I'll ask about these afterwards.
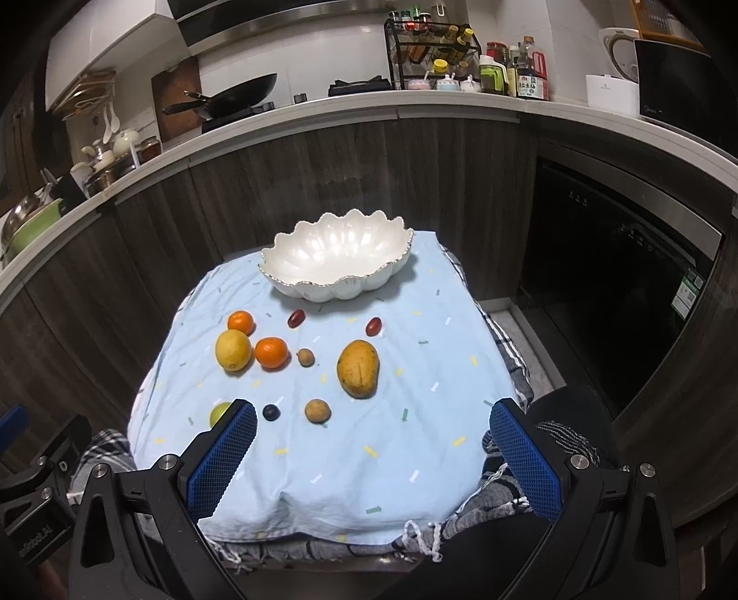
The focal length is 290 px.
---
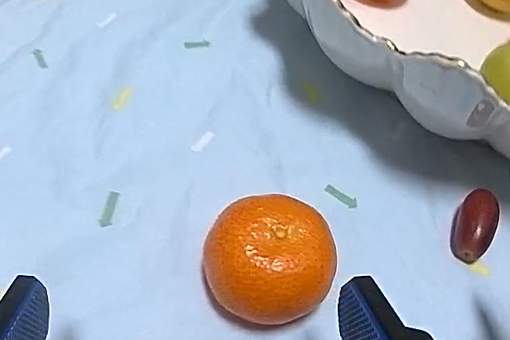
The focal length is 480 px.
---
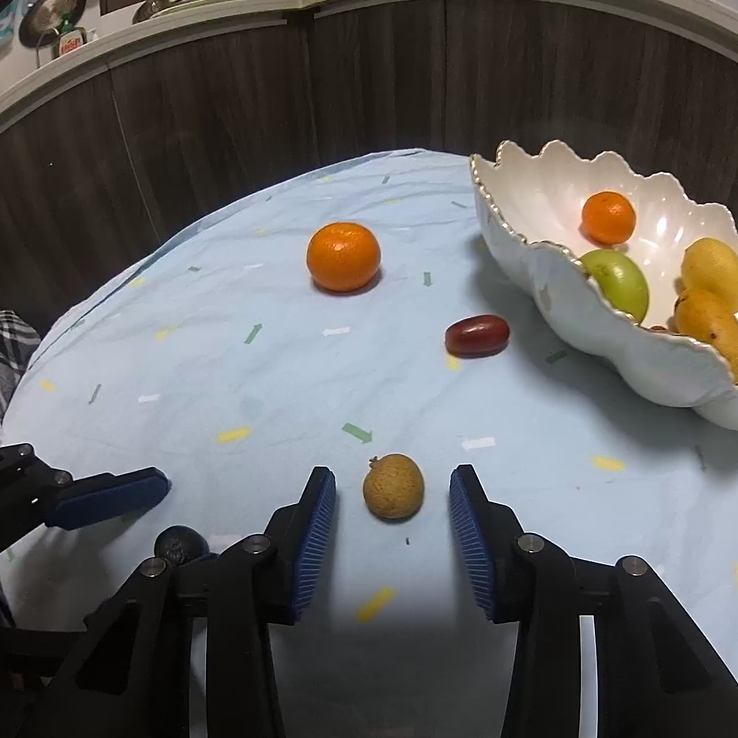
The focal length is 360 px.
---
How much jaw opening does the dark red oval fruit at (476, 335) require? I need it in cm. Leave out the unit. 2.1
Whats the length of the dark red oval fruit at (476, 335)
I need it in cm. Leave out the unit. 3.5
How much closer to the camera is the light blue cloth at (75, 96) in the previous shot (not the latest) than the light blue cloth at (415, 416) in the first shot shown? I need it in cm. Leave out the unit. 5.9
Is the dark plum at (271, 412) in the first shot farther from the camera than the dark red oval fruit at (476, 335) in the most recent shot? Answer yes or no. Yes.
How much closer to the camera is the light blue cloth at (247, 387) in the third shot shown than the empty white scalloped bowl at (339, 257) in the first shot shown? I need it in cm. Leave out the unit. 40.5
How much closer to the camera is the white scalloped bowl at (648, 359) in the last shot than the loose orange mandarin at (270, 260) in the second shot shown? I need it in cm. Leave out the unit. 3.2
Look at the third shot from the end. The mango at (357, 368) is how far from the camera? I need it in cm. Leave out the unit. 32.4
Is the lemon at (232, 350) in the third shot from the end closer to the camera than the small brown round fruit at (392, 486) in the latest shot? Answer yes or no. No.
